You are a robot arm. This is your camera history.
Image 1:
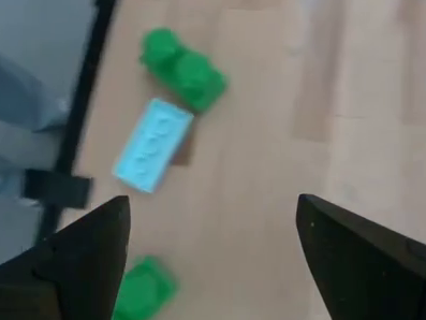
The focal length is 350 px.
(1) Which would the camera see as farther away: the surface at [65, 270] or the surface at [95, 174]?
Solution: the surface at [95, 174]
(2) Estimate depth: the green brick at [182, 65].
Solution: 231 mm
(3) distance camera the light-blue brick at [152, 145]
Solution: 248 mm
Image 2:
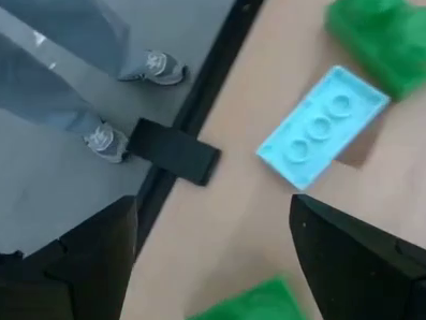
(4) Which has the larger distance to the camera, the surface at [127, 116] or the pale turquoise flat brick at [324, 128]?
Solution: the surface at [127, 116]
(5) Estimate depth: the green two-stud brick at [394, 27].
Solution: 167 mm
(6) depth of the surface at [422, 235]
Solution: 177 mm
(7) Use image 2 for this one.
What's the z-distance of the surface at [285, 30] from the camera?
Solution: 214 mm
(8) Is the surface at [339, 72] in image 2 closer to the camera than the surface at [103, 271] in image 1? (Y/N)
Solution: N
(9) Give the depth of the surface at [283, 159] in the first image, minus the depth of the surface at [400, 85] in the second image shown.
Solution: 68 mm
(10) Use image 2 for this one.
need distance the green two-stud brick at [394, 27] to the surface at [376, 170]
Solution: 70 mm
